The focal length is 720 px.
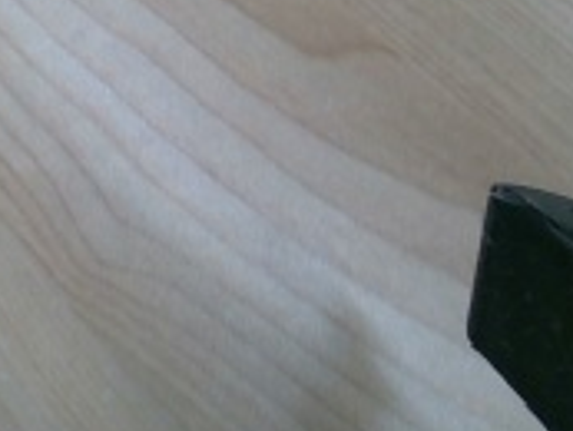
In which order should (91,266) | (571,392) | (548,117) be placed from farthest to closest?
(548,117) > (91,266) > (571,392)

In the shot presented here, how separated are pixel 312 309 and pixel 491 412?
1.40 inches

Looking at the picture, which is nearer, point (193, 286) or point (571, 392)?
point (571, 392)

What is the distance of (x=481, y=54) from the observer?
0.529ft

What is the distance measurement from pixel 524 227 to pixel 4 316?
0.299 feet

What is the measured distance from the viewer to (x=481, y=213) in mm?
151

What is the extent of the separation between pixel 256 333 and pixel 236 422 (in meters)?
0.017

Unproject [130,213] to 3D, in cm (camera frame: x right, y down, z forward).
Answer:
(-3.1, 0.0, 14.1)

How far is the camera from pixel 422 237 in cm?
14.8

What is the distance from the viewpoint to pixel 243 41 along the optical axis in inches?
6.09

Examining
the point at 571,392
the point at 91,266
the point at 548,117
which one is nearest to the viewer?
the point at 571,392

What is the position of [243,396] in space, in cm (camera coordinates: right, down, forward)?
(-0.8, 3.3, 13.5)

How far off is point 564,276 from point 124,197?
8.2 cm

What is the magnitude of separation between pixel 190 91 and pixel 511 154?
65mm

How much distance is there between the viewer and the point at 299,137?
15.0 centimetres

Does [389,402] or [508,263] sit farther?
[389,402]

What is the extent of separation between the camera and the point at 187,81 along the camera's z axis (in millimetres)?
150

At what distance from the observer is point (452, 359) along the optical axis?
14.2cm

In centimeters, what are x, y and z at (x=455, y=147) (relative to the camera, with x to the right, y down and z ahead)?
(3.3, -1.4, 15.4)

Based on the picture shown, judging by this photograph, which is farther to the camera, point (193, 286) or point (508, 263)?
point (193, 286)

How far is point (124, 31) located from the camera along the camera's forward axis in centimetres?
15.2

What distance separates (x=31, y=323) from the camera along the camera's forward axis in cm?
13.2
